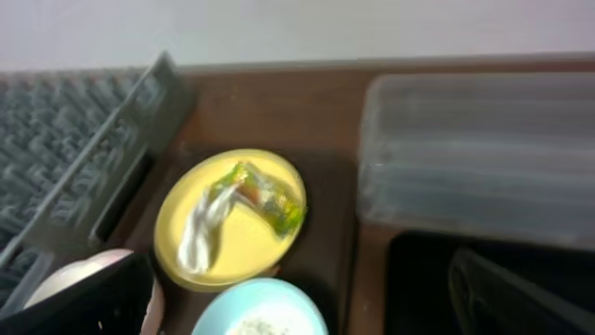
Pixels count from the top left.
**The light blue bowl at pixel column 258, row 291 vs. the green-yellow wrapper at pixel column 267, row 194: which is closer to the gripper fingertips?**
the light blue bowl

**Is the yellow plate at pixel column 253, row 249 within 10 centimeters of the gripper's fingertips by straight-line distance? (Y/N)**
N

